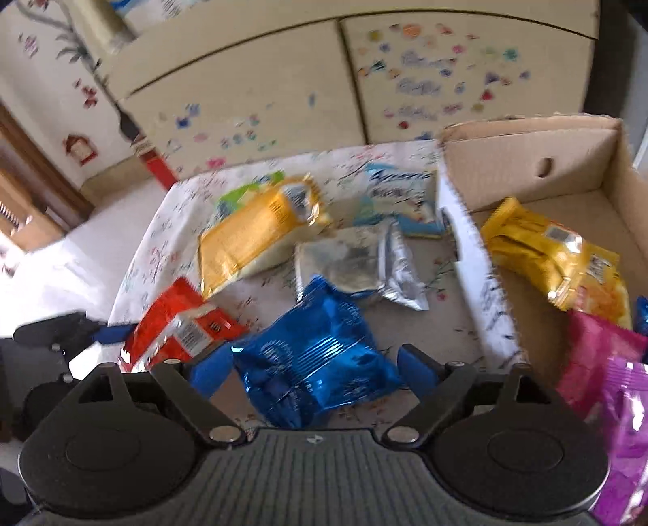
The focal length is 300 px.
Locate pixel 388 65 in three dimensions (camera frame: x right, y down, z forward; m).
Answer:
(0.068, -0.196, 0.224)

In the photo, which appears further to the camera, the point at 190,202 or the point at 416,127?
the point at 190,202

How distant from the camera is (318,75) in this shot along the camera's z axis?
242mm

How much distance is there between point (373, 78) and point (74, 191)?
1.35 m

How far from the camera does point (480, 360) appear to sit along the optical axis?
0.531 ft

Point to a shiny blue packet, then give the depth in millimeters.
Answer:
(316, 356), 137 millimeters

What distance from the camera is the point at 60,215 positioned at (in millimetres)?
992

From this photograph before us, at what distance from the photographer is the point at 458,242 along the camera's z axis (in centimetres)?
17.4

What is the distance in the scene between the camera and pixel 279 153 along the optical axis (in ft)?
1.09

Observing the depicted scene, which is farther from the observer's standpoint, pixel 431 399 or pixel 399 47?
pixel 399 47

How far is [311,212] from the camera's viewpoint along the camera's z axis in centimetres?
22.0

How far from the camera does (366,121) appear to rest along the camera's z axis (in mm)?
285

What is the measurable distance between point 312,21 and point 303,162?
0.16m

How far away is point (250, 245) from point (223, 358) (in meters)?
0.12

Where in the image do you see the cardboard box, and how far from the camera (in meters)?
[527,162], 0.166 meters

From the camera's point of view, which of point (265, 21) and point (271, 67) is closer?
point (265, 21)

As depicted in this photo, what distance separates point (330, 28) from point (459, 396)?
28.3 cm

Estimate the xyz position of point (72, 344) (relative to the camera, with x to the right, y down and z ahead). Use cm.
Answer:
(-18.0, 5.1, 16.5)

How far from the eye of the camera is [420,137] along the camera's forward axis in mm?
290
